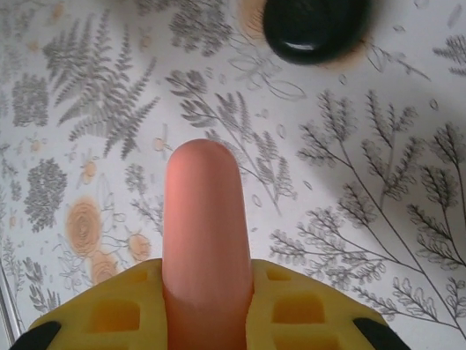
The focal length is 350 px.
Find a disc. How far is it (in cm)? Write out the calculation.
Position in the image: (315, 9)
Edges: (263, 10), (370, 10)
Size in the image = 370 − 263 = 107 px
True size ≈ 4.7 cm
Depth = focal length × true size ÷ size in the image = 350 × 4.7 ÷ 107 = 15.4 cm
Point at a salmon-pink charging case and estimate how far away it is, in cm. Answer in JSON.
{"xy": [203, 229], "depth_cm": 8.0}
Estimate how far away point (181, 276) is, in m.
0.077
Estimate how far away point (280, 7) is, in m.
0.158
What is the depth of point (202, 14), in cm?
21.0
